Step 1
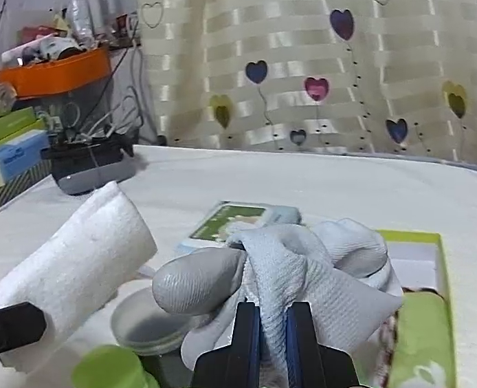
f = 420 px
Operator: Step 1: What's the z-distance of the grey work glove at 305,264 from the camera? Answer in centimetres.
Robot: 13.1 cm.
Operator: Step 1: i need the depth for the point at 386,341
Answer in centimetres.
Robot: 27.1 cm.
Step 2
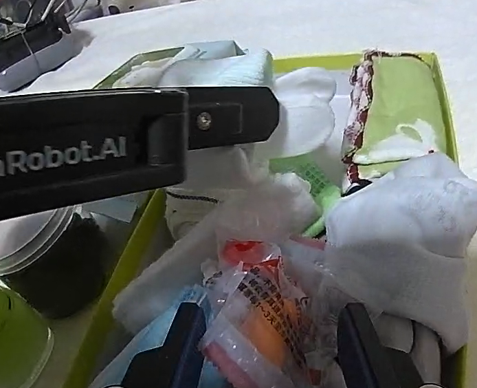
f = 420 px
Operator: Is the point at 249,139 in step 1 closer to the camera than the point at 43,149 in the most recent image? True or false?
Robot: False.
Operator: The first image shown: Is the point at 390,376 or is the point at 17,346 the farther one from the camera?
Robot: The point at 390,376.
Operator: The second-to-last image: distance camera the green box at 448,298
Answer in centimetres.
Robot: 30.3 cm.
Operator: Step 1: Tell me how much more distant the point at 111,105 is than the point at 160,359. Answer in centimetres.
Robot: 79.1 cm.
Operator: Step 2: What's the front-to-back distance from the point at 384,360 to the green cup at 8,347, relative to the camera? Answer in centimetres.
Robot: 9.6 cm.
